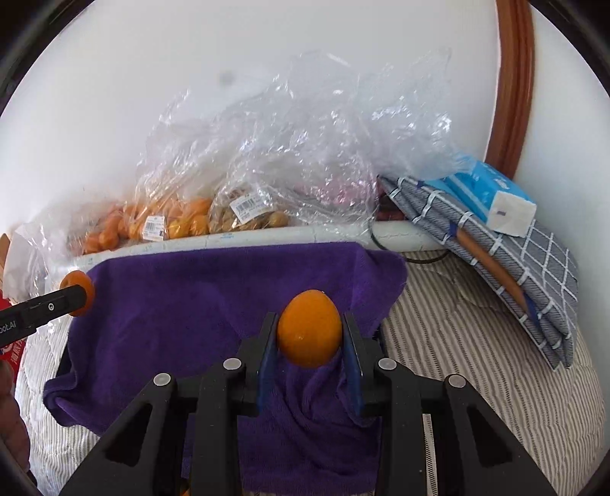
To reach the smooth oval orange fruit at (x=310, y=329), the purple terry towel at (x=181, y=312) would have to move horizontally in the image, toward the right.
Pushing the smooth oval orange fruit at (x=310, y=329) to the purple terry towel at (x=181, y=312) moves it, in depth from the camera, farther
